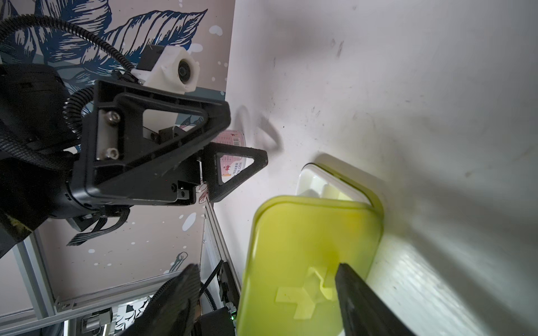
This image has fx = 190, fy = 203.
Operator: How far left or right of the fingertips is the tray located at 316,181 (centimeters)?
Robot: Right by 3.8 centimeters.
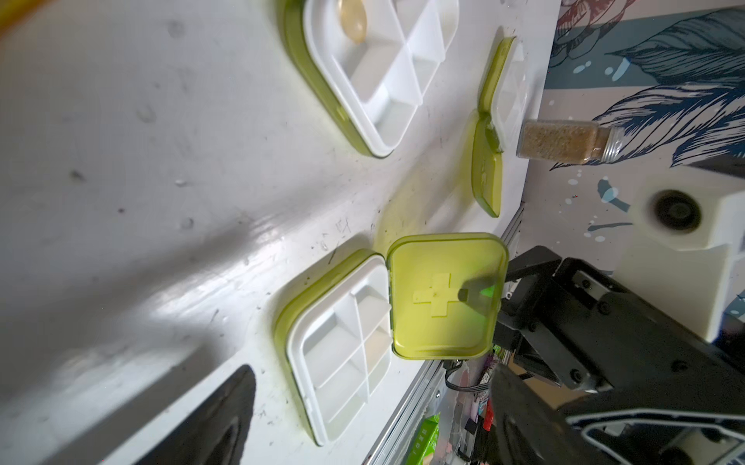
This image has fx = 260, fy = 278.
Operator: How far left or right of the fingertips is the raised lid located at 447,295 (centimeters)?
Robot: Right by 4.7 centimeters.
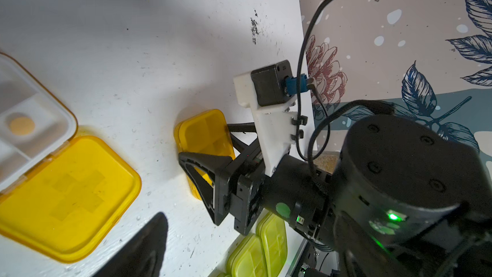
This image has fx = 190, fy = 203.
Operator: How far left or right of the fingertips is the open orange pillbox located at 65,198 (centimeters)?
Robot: Left by 14.1 centimeters.
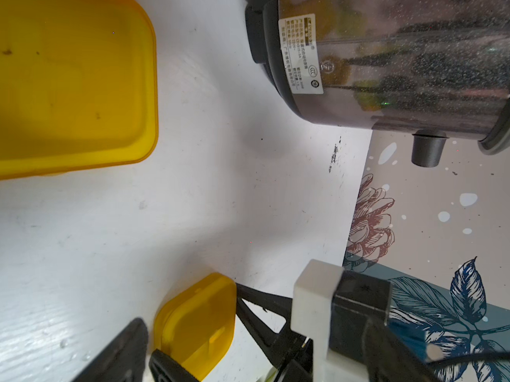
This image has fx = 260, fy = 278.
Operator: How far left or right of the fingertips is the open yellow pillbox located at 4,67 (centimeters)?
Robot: Left by 9.0 centimeters.
